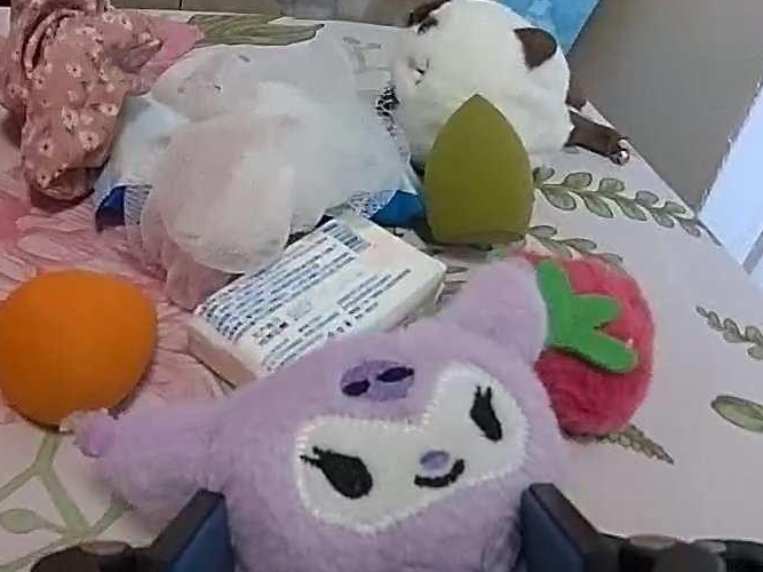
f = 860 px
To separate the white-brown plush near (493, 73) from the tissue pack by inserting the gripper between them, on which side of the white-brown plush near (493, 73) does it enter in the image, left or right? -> left
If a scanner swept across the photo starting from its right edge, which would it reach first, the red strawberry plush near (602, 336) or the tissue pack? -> the red strawberry plush
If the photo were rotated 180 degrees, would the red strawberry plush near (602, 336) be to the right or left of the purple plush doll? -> left
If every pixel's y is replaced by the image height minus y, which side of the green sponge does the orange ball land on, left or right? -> left
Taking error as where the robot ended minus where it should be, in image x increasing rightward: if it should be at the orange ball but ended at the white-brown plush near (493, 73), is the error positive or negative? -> positive
